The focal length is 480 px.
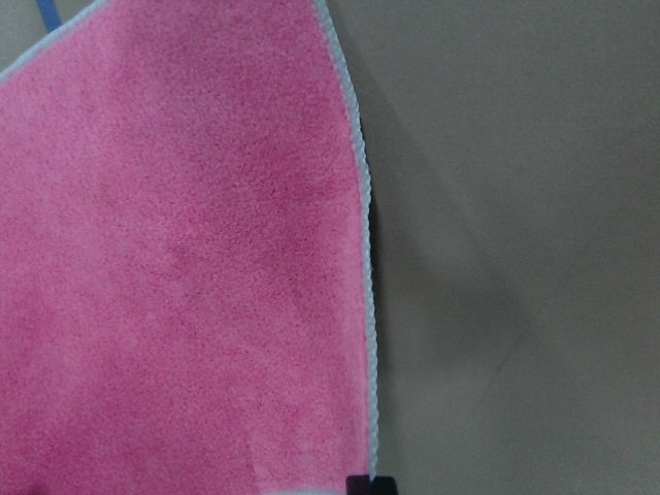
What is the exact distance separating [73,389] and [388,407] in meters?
0.159

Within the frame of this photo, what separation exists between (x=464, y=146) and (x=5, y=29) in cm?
25.1

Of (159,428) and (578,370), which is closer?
(578,370)

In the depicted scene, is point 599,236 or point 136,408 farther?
point 136,408

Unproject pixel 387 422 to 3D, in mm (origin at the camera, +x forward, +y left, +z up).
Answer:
(235, -28, -87)

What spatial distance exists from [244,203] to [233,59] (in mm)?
59

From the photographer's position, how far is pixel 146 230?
21.4 cm

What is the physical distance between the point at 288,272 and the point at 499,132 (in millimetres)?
107

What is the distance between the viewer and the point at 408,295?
22.1 cm

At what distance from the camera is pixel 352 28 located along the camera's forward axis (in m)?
0.208

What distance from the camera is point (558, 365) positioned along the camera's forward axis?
20.5 cm

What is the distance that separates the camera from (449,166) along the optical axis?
207mm

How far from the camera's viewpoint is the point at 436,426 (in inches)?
8.93

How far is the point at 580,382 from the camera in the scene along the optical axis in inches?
8.02

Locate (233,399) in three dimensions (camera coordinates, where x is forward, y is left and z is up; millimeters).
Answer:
(213, 43, -69)

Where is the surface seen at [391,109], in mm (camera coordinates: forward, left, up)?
(209, -27, 60)

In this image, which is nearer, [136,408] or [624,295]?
[624,295]

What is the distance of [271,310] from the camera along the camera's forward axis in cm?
21.0

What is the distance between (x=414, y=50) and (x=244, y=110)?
7.7 cm

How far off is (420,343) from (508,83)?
12.0 centimetres

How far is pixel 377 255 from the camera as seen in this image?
22.1 cm
